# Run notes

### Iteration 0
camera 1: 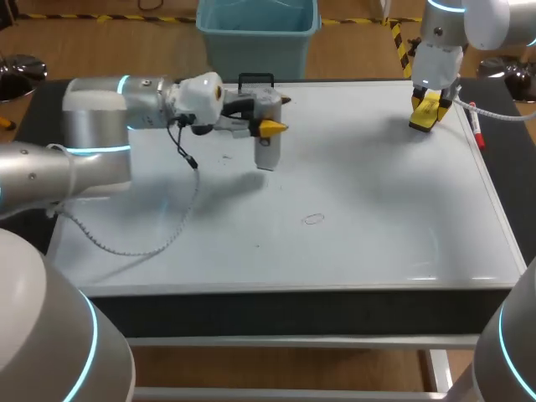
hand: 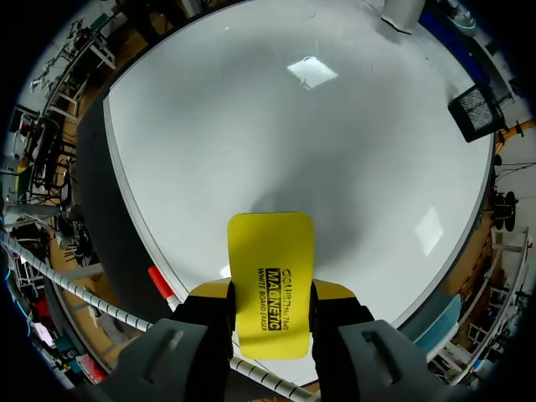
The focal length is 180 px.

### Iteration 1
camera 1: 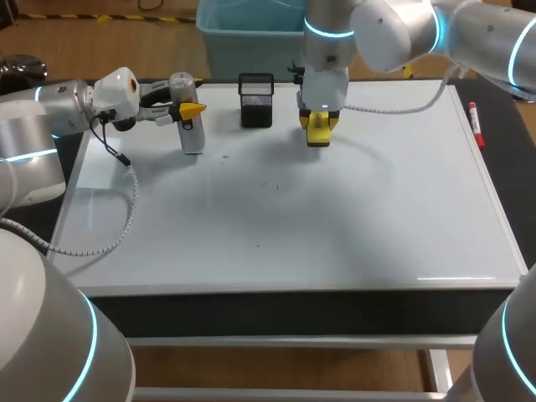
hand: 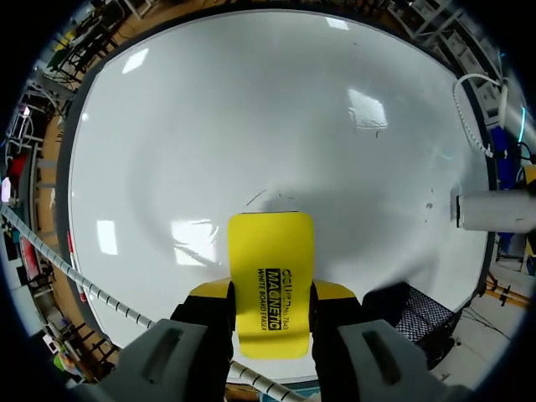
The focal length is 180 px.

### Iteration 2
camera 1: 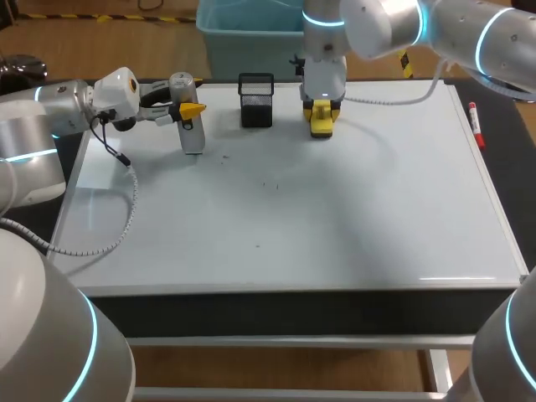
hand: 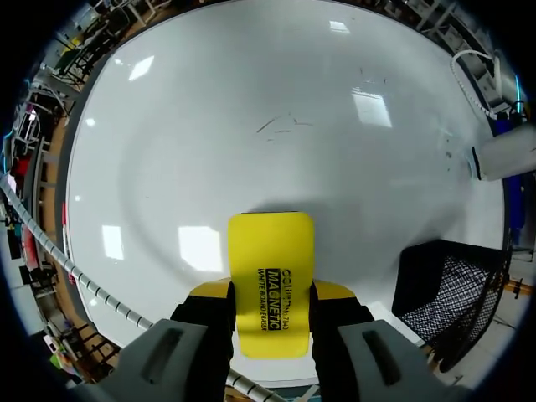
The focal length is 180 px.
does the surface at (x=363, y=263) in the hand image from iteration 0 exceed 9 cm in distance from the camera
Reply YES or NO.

YES

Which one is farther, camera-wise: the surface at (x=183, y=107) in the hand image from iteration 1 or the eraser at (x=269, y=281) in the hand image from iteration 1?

the surface at (x=183, y=107) in the hand image from iteration 1

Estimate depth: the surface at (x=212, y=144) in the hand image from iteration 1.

15.5 cm

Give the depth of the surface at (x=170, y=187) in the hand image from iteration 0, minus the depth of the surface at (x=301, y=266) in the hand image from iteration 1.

6.0 cm

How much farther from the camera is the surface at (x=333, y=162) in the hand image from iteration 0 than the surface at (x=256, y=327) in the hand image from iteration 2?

5.8 cm

